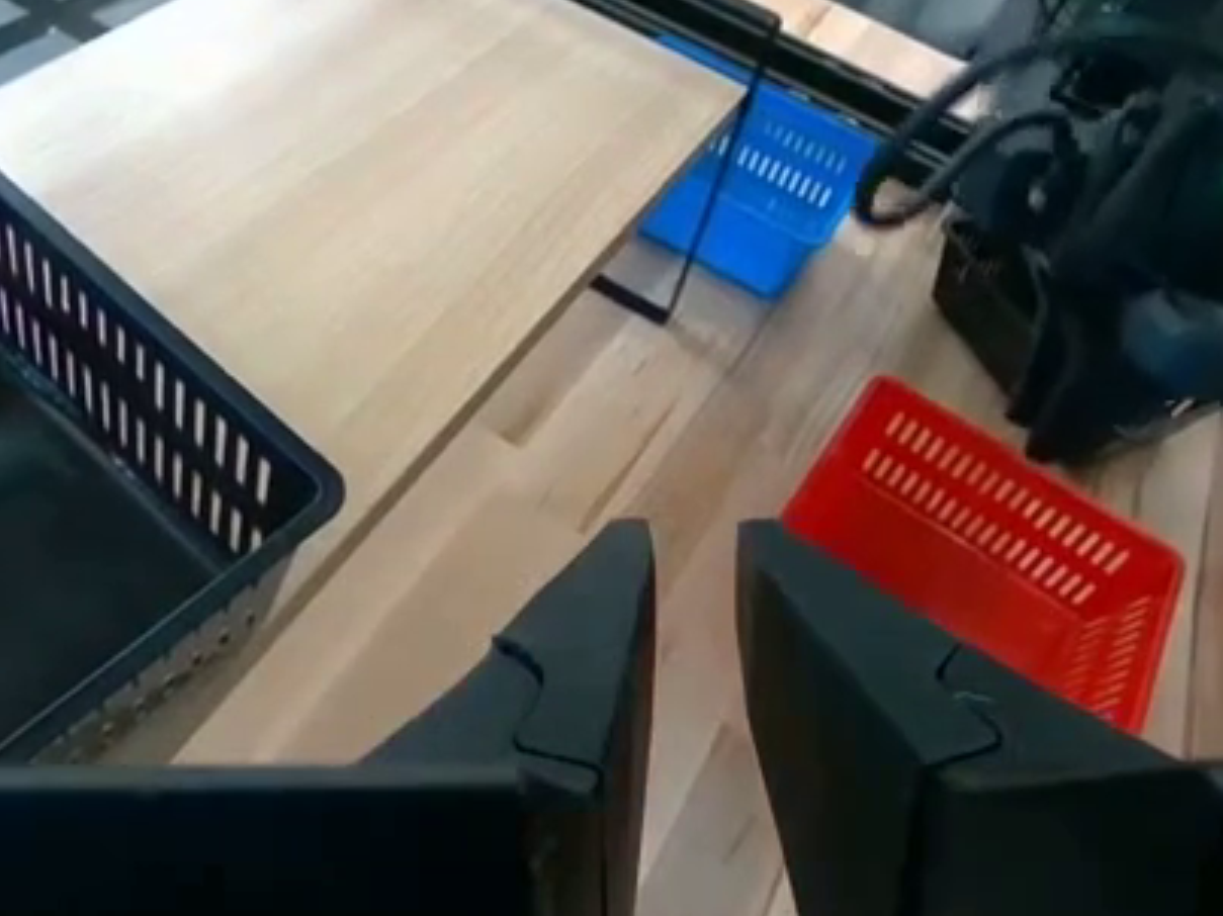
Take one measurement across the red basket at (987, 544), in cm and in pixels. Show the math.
Actual size ≈ 15.7 cm
Edge pixels: (829, 449), (1162, 649)
Size in the image = √((1162 − 829)² + (649 − 449)²) = 388 px
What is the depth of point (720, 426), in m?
0.49
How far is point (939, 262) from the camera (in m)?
0.61
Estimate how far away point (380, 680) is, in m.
0.38
